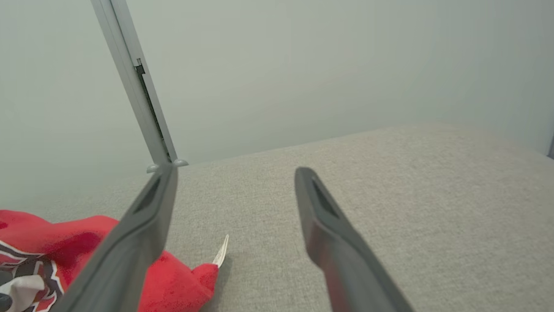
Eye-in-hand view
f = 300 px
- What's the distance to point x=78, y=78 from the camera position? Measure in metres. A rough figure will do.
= 0.62
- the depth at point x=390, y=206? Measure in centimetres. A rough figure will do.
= 30
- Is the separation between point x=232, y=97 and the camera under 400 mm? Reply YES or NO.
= NO
